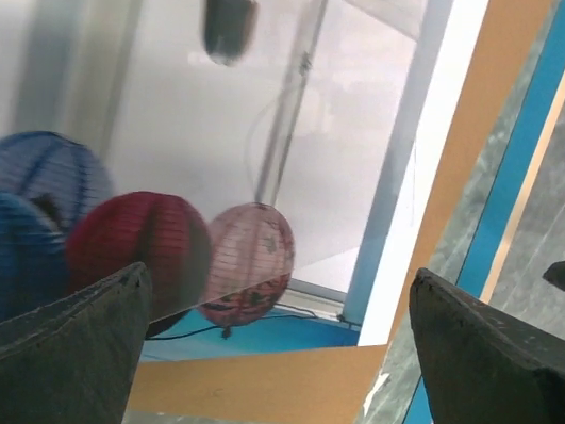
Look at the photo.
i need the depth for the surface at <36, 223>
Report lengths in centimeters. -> about 16.1 centimeters
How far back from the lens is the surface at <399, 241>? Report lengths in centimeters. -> about 27.1 centimeters
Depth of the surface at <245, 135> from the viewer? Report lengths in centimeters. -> about 19.8 centimeters
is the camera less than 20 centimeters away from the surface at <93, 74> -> yes
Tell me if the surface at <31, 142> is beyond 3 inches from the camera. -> yes
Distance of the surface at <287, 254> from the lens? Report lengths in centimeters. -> about 22.7 centimeters
